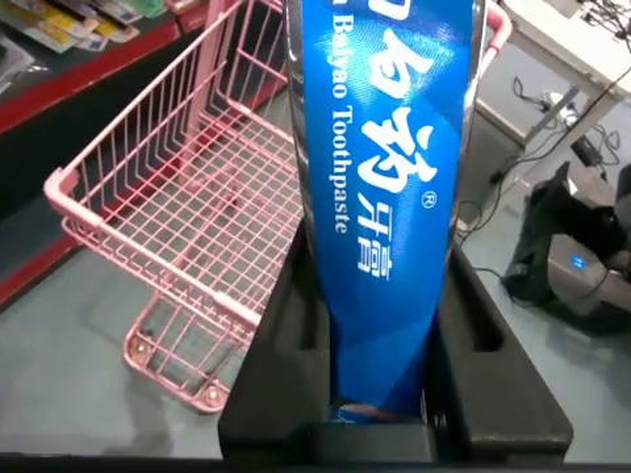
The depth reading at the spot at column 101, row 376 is 108 cm.
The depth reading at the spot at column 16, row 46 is 81 cm.
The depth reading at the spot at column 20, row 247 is 105 cm.
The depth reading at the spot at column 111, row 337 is 112 cm.
